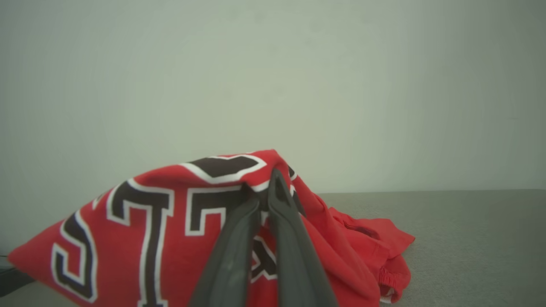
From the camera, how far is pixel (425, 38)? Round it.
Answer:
Approx. 0.54 m
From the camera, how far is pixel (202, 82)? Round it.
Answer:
Approx. 0.56 m
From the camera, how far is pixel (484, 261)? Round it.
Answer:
Approx. 0.35 m
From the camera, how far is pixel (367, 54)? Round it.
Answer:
Approx. 0.55 m
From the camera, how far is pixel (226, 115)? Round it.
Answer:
Approx. 0.60 m
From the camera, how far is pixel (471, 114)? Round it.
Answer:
Approx. 0.62 m
